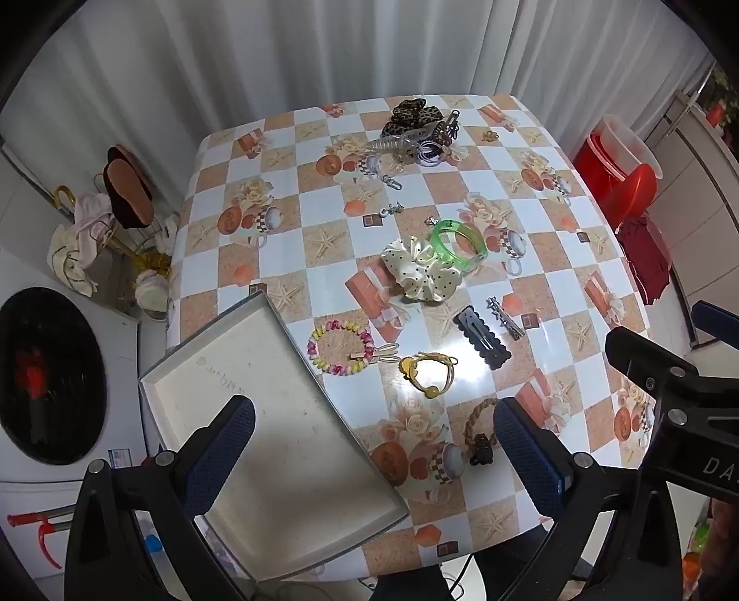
Find the distance between the spot at pixel x=440, y=292 and the spot at pixel x=401, y=450. Measure in centimetres. Return JSON.

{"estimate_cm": 16.2}

Which is the closer of the two, the spot at pixel x=438, y=538 or the spot at pixel x=344, y=84? Return JSON.

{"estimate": "spot at pixel x=438, y=538"}

How far does the camera sit from the spot at pixel x=263, y=521? Measure in centimetres. Return JSON.

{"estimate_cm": 22.8}

Tell me the distance between the camera and the spot at pixel x=394, y=331. Measure in centimetres. Return JSON.

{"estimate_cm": 28.7}

closer one? the spot at pixel x=401, y=450 / the spot at pixel x=336, y=173
Return JSON.

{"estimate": "spot at pixel x=401, y=450"}

Judging from the image, how far is the spot at pixel x=438, y=538 from the spot at pixel x=336, y=173? Measure in centimetres. Return JSON.

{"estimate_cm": 45.5}

The spot at pixel x=263, y=521 is how far from the spot at pixel x=344, y=84? Measure in centimetres. Return JSON.

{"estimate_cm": 79.1}

